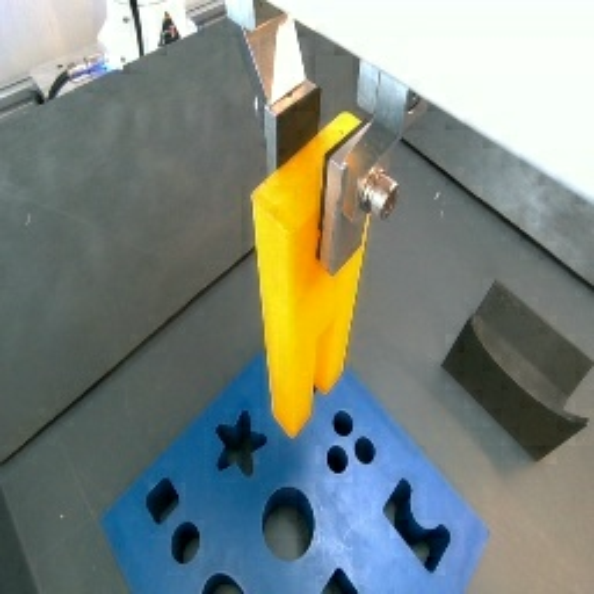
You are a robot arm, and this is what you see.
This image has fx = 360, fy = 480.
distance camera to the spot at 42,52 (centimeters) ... 69.2
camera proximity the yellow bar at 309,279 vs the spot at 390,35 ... spot at 390,35
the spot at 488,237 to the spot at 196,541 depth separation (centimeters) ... 21.0
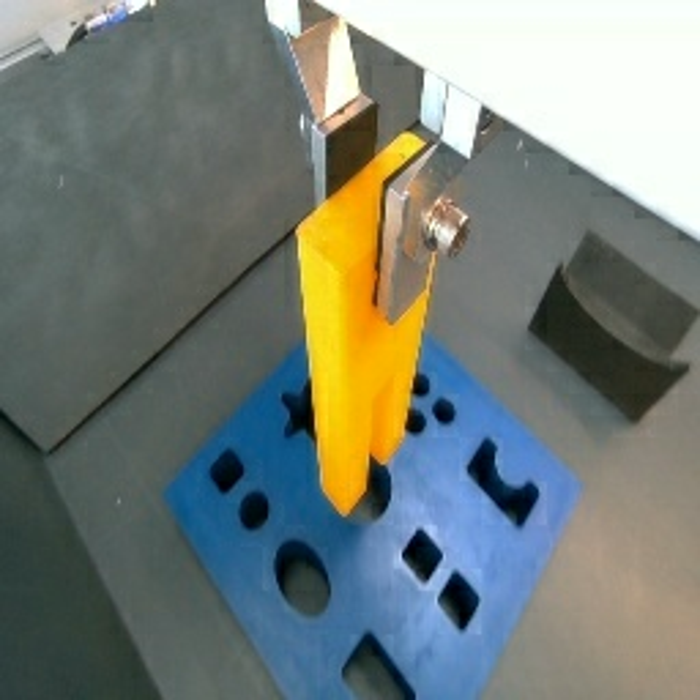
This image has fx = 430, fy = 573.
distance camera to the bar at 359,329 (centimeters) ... 14.7
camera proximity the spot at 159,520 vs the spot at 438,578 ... spot at 438,578
